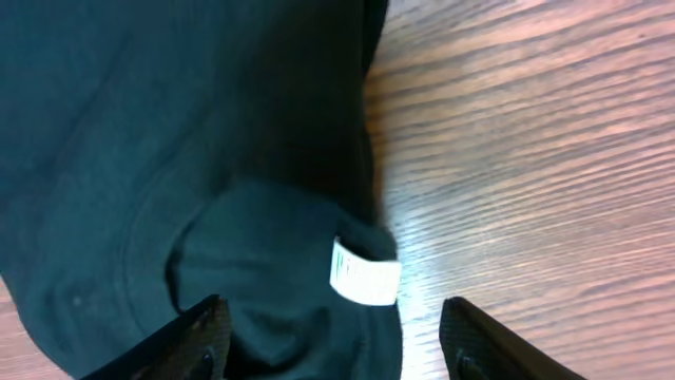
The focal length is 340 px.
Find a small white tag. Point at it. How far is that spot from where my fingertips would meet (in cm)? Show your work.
Where the fingertips would meet: at (333, 314), depth ~ 9.5 cm
Small white tag: at (364, 280), depth ~ 14.6 cm
Forward = object depth - fingertip depth = 14.6 - 9.5 = 5.1 cm
Right of the fingertips ~ 1.3 cm
Down from the fingertips ~ 0.4 cm
Straight-line distance = sqrt(forward**2 + right**2 + down**2) = sqrt(5.1**2 + 1.3**2 + 0.4**2) = 5.3 cm
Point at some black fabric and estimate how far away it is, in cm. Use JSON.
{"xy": [186, 165], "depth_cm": 17.2}
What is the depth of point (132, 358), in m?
0.060
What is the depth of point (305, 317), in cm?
18.6
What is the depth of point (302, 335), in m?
0.190
